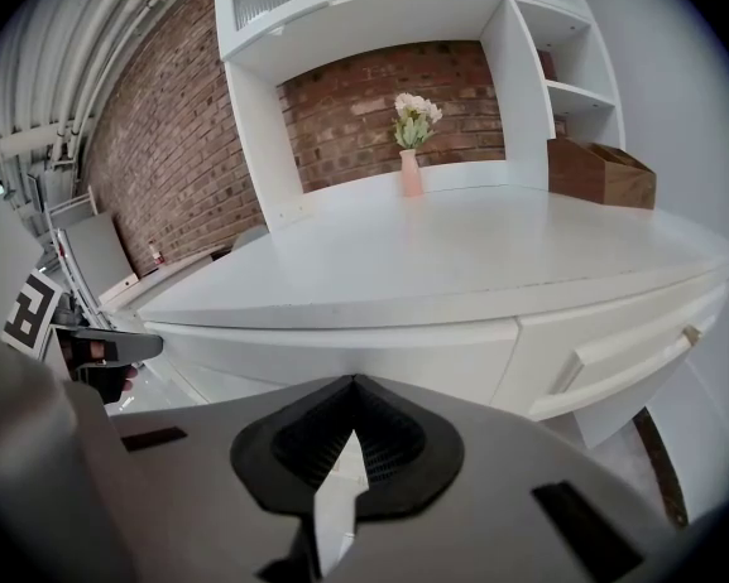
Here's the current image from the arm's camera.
**Question:** How far away from the viewer does the spot at x=364, y=386 sit? I need it in m. Round it. Just the number.
**Answer:** 0.10

**Question:** Can you tell how far the spot at x=361, y=181 is from the camera? I need it in m. Round it. Just the number.
**Answer:** 0.57

**Question:** Is the spot at x=367, y=123 nearer the camera than the spot at x=379, y=311, or is it the reverse?
**Answer:** spot at x=379, y=311

**Question:** Find the depth of the spot at x=329, y=144. I need it in m. Round it. Just the number.
**Answer:** 0.58

**Question:** How far would I have to move to get from the spot at x=361, y=181 to the spot at x=397, y=188 in a straight line? I need it in m. Round it. Just the number.
**Answer:** 0.12

**Question:** How far do you reckon the spot at x=367, y=123 is from the spot at x=201, y=139? I need it in m. Round it. Just the number.
**Answer:** 0.82

**Question:** Along the viewing direction, how far away is the spot at x=201, y=139? I need it in m. Round it. Just the number.
**Answer:** 0.58

